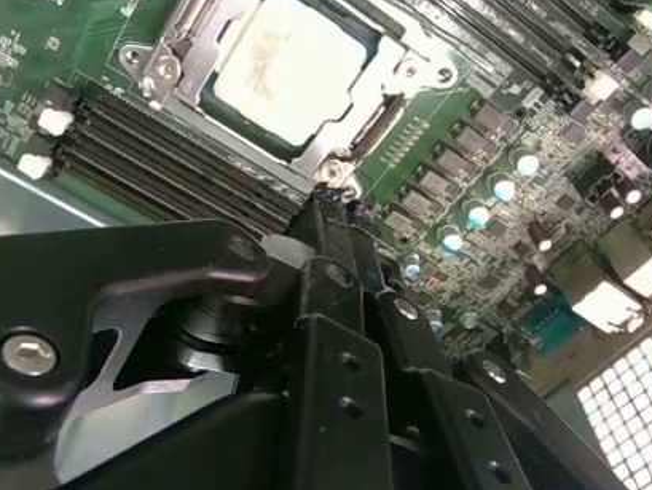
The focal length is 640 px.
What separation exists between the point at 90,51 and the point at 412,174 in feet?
0.411

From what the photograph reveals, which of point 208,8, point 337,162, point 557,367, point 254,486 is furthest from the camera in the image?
point 557,367

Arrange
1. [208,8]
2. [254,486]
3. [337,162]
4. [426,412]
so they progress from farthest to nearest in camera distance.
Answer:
[337,162] → [208,8] → [426,412] → [254,486]

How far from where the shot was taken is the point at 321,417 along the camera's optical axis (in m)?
0.077

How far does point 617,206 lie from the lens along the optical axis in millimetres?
242

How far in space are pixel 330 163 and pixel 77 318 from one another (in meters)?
0.168

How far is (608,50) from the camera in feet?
0.691

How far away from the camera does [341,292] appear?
0.381 feet

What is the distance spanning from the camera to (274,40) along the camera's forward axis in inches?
8.25

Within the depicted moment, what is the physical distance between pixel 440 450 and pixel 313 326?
26 mm

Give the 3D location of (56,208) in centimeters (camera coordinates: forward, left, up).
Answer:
(23.9, 10.4, 1.4)

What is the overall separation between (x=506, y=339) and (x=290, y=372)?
0.710ft

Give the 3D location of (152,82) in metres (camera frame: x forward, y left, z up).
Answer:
(0.220, 0.061, 0.057)

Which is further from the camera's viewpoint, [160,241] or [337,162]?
[337,162]

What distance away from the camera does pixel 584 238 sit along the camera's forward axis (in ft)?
0.861

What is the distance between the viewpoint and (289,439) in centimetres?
7.5

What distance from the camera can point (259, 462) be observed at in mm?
75

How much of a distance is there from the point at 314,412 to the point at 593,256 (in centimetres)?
21.0

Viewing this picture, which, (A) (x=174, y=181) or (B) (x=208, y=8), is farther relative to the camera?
(A) (x=174, y=181)

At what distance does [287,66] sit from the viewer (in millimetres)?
214

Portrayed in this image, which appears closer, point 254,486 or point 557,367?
point 254,486

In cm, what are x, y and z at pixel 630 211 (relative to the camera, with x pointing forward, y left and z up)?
(25.7, -12.0, 1.3)

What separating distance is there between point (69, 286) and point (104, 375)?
18mm
